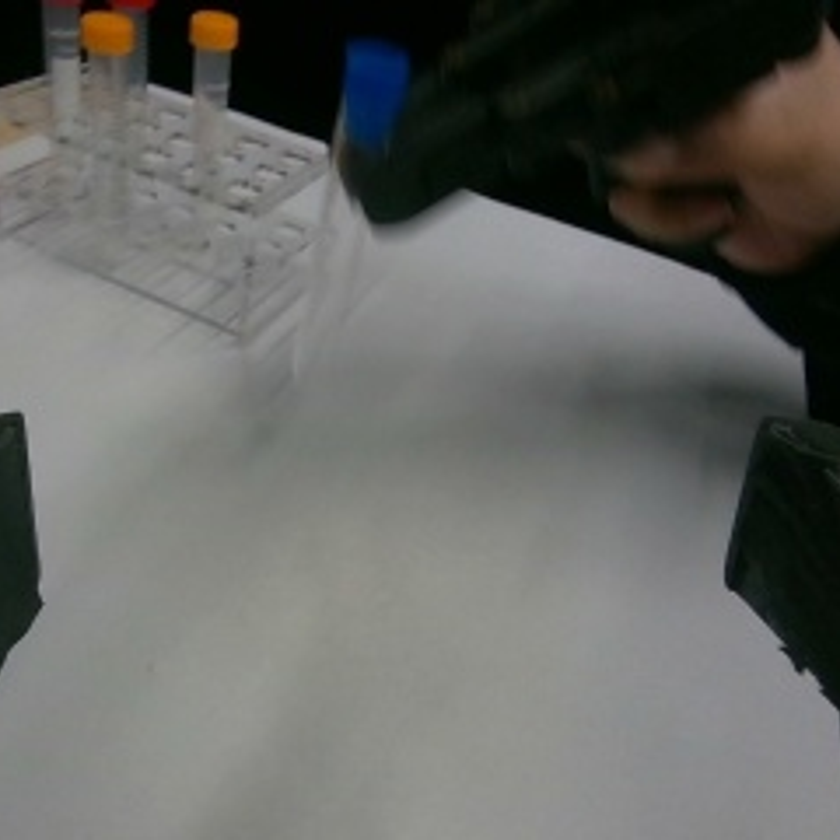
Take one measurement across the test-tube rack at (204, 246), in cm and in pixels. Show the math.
Actual size ≈ 10.3 cm
Edge pixels: (114, 281), (181, 97)
Apparent size = √((181 - 114)² + (281 - 97)²) = 196 px
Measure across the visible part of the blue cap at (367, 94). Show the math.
Actual size ≈ 1.6 cm
Edge pixels: (344, 94), (404, 94)
Apparent size = 404 - 344 = 60 px
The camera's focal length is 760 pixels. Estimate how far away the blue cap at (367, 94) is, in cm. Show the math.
Depth = focal length × actual size / apparent size = 760 × 1.6 / 60 = 20.3 cm
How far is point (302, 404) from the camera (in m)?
0.34
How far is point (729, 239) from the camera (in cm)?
27.3
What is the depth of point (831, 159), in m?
0.23
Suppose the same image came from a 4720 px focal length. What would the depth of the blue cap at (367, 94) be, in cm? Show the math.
Depth = focal length × actual size / apparent size = 4720 × 1.6 / 60 = 125.9 cm
